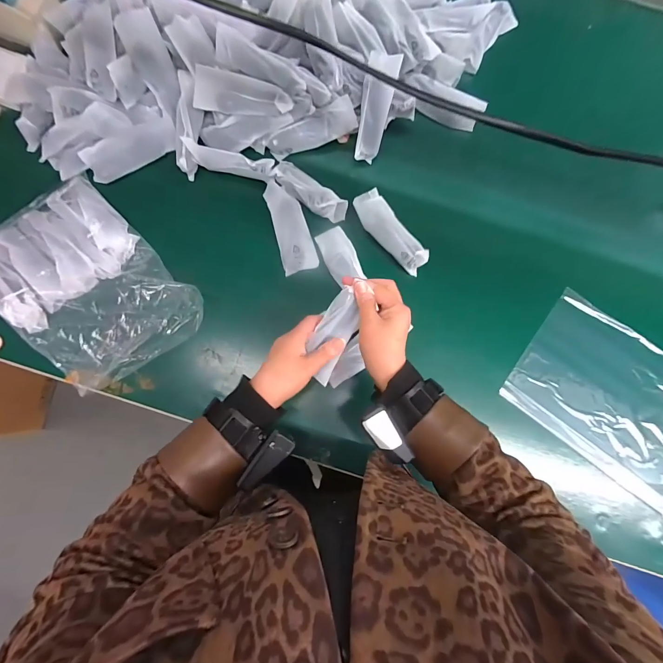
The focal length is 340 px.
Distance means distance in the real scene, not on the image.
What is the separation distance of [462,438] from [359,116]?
0.52m

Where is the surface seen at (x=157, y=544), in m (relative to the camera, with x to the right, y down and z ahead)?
(-0.152, 0.187, 0.295)

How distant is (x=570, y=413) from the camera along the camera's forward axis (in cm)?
53.5

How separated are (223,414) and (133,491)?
0.338 feet

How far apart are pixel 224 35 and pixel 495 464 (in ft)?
2.20

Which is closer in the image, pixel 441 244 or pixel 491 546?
pixel 491 546

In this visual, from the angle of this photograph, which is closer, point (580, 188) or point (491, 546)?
point (491, 546)

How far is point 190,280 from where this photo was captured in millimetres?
590

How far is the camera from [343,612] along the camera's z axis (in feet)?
0.62

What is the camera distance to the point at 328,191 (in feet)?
1.78

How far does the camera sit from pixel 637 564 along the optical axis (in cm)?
52.3

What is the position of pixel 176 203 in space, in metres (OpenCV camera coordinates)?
(-0.255, -0.211, 0.557)

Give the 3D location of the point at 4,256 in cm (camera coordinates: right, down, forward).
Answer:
(-48.2, -11.0, 49.7)

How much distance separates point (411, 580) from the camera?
203 millimetres

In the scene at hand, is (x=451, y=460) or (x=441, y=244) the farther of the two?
(x=441, y=244)

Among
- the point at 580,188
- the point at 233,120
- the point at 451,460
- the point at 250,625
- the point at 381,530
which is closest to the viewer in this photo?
the point at 250,625

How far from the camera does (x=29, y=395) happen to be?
1.11 meters

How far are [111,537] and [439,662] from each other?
0.874 feet

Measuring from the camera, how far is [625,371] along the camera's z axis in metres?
0.55

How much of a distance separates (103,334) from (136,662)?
41.4cm

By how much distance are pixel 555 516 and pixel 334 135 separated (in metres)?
0.60

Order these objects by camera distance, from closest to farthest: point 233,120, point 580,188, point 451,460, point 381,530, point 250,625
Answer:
1. point 250,625
2. point 381,530
3. point 451,460
4. point 233,120
5. point 580,188

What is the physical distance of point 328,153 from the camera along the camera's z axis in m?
0.60
